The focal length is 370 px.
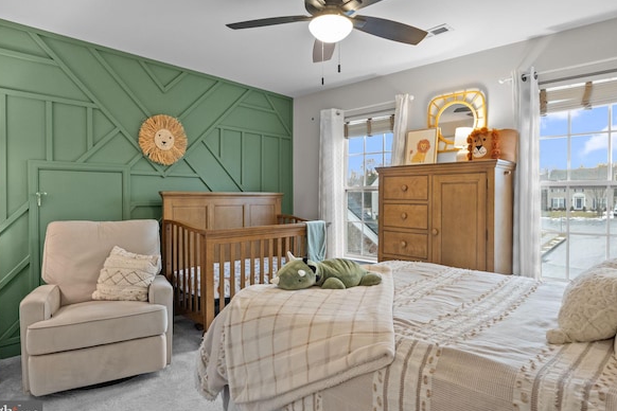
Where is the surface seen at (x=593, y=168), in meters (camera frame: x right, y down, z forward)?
(2.25, -0.29, 2.88)

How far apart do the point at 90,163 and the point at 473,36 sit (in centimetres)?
341

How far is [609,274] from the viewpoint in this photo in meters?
1.22

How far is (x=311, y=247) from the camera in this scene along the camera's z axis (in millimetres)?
3563

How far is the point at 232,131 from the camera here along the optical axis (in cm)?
422

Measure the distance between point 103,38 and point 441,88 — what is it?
10.1ft

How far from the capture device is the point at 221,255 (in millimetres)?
2742

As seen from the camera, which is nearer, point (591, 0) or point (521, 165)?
point (591, 0)

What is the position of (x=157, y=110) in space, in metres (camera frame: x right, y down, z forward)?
(-1.49, -0.93, 3.58)

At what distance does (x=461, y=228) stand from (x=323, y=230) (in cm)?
138

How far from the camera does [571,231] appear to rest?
2976 mm

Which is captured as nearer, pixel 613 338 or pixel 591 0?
pixel 613 338

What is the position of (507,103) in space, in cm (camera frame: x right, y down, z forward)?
(174, -89, 318)

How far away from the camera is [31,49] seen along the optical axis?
2857 mm

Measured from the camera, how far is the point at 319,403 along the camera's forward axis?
1.22m

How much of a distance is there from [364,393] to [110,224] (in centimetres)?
259

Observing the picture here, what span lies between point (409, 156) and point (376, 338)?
2849 mm

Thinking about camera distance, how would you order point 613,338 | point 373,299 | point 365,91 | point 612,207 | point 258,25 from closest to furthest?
point 613,338
point 373,299
point 258,25
point 612,207
point 365,91

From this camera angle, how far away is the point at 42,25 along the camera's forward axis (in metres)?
2.82

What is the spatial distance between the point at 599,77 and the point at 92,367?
406 cm

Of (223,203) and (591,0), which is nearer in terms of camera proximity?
(591,0)

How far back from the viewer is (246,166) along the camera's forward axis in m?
4.38

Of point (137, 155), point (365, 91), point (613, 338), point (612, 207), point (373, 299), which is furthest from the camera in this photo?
point (365, 91)
